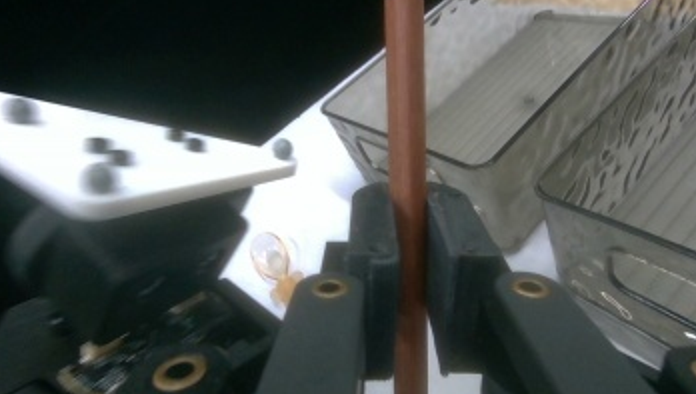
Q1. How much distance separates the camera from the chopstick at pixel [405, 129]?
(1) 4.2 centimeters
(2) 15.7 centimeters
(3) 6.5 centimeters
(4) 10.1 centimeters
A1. 4

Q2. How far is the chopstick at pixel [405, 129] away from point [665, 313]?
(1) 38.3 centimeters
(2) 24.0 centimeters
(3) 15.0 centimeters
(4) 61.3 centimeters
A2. 3

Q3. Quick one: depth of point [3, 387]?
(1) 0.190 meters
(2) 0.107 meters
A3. 2

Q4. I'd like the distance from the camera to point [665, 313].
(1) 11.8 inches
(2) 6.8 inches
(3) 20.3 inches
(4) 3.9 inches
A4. 2

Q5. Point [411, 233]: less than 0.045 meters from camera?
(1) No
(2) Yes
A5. 1

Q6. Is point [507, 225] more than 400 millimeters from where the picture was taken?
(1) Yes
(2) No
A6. 2

